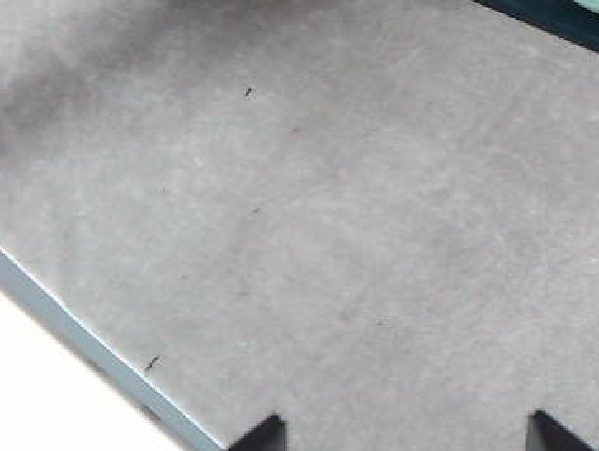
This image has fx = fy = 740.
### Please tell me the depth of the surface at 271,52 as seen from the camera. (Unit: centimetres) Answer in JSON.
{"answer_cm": 43.4}

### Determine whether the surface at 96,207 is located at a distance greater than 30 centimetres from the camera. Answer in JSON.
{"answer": true}

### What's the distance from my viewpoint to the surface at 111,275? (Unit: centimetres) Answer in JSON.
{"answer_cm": 41.0}

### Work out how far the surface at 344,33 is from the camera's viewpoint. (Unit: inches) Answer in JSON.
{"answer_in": 16.4}

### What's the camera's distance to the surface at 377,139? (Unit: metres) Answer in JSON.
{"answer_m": 0.379}

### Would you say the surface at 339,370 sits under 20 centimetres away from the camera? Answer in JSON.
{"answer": false}

